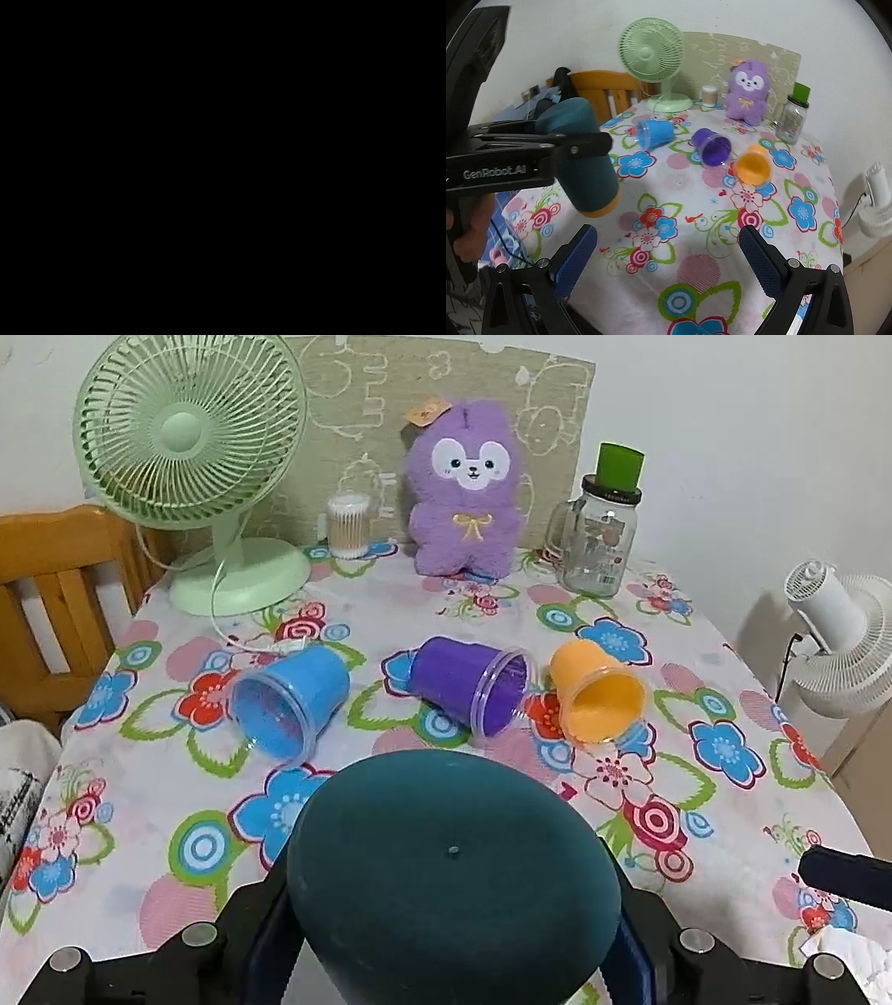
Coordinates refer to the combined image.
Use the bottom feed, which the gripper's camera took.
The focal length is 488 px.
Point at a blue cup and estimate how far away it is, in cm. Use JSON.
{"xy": [288, 698], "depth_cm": 30.4}
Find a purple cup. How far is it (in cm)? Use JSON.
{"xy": [469, 684], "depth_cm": 34.4}
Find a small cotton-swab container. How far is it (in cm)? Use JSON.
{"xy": [349, 525], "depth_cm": 57.0}
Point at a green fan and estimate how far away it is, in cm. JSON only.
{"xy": [193, 422], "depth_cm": 30.8}
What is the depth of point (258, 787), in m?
0.33
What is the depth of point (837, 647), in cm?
63.5
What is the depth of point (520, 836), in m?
0.08
